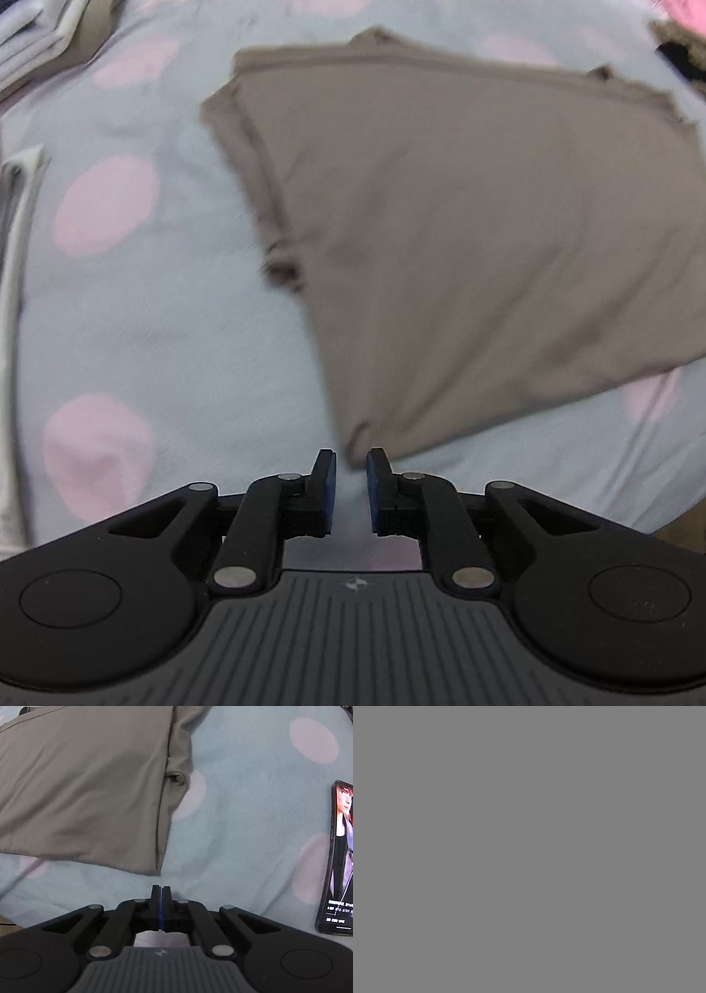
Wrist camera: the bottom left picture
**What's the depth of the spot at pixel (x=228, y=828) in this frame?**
186 millimetres.

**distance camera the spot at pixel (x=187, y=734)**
203 millimetres.

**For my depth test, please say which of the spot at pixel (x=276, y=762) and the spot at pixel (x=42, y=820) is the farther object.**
The spot at pixel (x=42, y=820).

